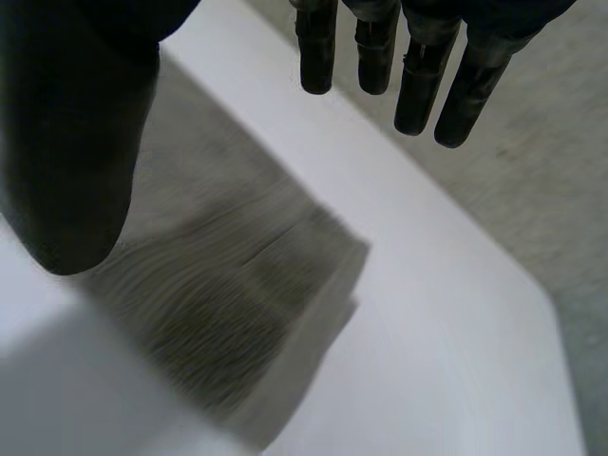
Question: From the point at (216, 377), how far is the point at (190, 429)? (in cm)
Answer: 3.5 cm

Question: Between the point at (190, 429) and the point at (332, 437), which is nearer the lens?
Answer: the point at (190, 429)

Question: How far away from the viewer does the point at (412, 159) sit? (in cm)
Answer: 64.3 cm

Question: How much farther from the camera is the point at (380, 400) than the point at (216, 377)? (in cm)
Answer: 5.6 cm

Question: What distance is the point at (372, 313) from the camera at? (in cm)
Answer: 36.5 cm

